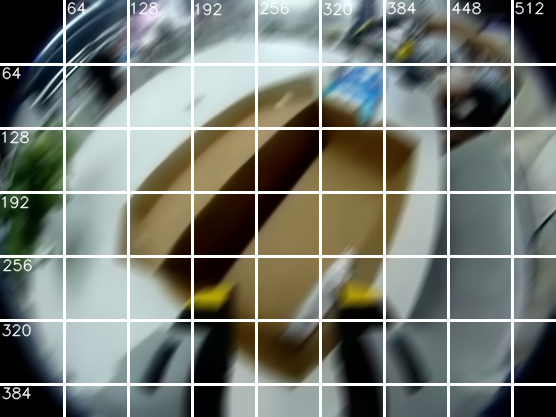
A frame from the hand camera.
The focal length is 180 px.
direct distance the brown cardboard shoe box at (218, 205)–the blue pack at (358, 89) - 0.39 m.
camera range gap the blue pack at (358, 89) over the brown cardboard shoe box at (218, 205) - 0.16 m.
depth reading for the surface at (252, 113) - 0.31 m.
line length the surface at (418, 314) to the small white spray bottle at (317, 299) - 0.19 m.
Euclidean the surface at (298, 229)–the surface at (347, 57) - 0.76 m.
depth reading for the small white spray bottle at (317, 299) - 0.17 m.
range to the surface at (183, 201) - 0.18 m.
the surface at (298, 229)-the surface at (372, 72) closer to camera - The surface at (298, 229).
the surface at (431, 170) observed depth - 0.28 m.
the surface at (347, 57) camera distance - 0.54 m.
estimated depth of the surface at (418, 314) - 0.19 m.
